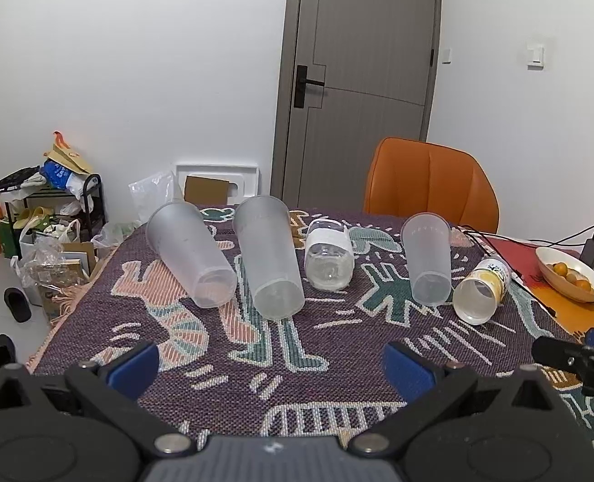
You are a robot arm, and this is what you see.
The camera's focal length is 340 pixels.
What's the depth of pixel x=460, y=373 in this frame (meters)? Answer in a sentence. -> Along the camera's viewing axis, pixel x=460, y=373 is 0.084 m out.
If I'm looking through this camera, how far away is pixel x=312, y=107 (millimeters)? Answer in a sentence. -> The distance between the lens and pixel x=312, y=107 is 1708 mm.
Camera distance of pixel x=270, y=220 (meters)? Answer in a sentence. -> In this image, the depth of pixel x=270, y=220 is roughly 0.442 m.
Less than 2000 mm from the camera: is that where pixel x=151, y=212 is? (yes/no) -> Yes.
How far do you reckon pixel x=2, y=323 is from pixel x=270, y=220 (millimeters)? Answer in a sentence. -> A string stretched from pixel x=2, y=323 to pixel x=270, y=220 would measure 1600 mm.
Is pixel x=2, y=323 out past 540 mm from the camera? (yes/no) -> Yes.
